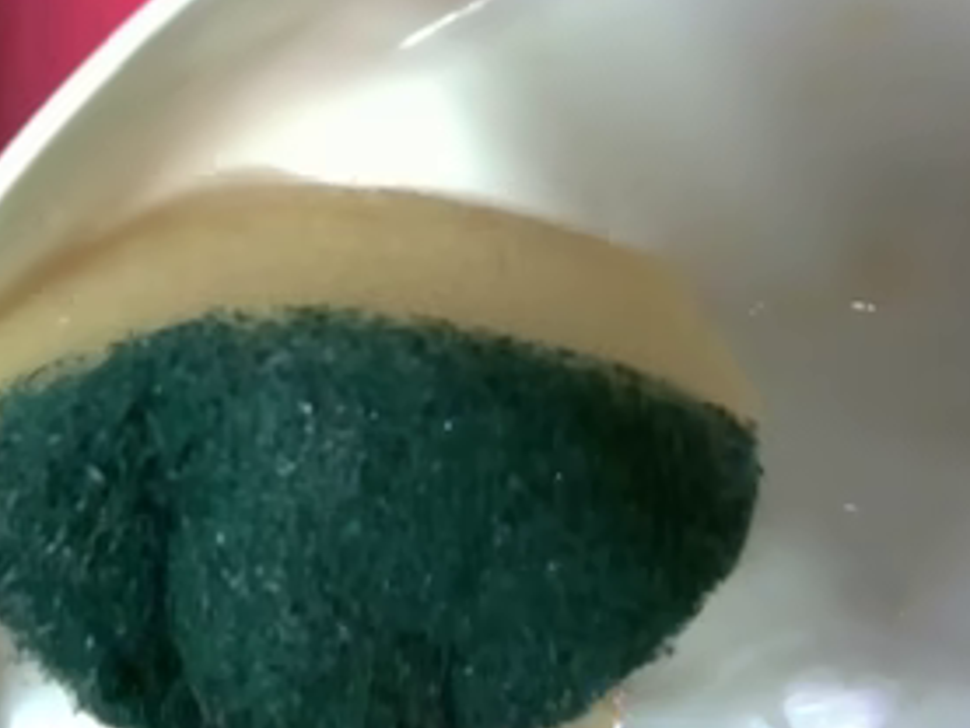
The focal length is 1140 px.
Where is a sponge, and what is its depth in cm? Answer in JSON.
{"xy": [327, 460], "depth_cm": 7.2}
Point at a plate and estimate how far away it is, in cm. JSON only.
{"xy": [936, 22], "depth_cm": 8.7}
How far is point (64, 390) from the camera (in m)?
0.073
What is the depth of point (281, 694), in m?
0.073
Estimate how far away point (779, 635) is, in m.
0.100
